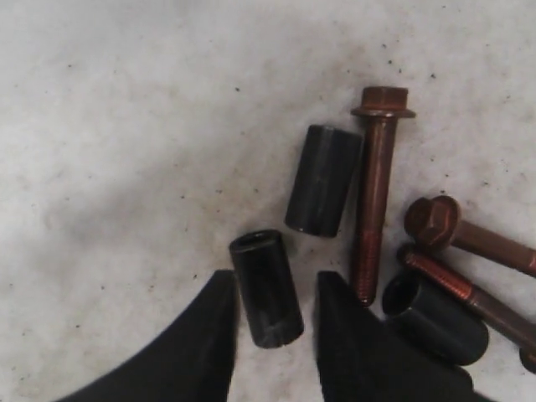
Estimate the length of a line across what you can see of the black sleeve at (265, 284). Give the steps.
Real span: about 3.7 cm
Opposite edges: (252, 232), (281, 346)
Span in pixels = sqrt((281 - 252)^2 + (346 - 232)^2) = 118 px
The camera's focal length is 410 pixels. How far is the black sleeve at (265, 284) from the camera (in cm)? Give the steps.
Distance from the camera = focal length * real span / span in pixels = 410 * 3.7 / 118 = 12.9 cm
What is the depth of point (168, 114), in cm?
13.2
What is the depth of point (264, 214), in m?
0.14
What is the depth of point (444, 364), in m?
0.14
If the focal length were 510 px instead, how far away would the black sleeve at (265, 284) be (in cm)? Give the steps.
Distance from the camera = focal length * real span / span in pixels = 510 * 3.7 / 118 = 16.0 cm
